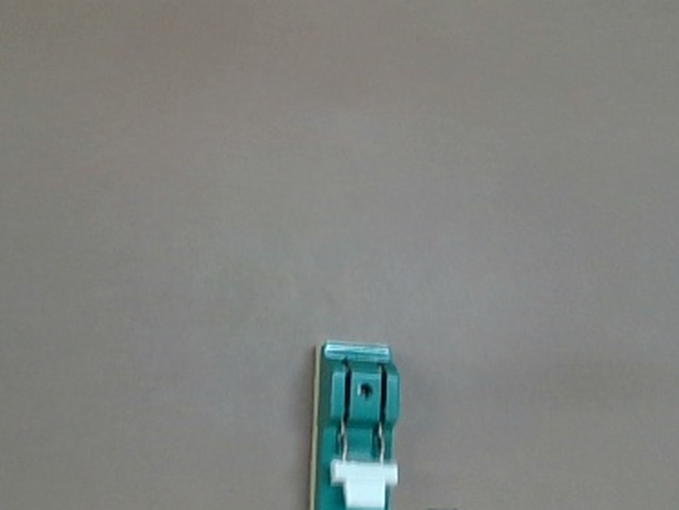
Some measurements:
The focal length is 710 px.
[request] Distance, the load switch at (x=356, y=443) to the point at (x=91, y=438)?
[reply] Approximately 16.0 cm
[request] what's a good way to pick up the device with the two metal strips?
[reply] grip it across its narrow body and keep clear of the exposed metal strips.
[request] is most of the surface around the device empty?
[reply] yes, most of the surface around it is bare.
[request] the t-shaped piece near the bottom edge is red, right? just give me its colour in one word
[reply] white
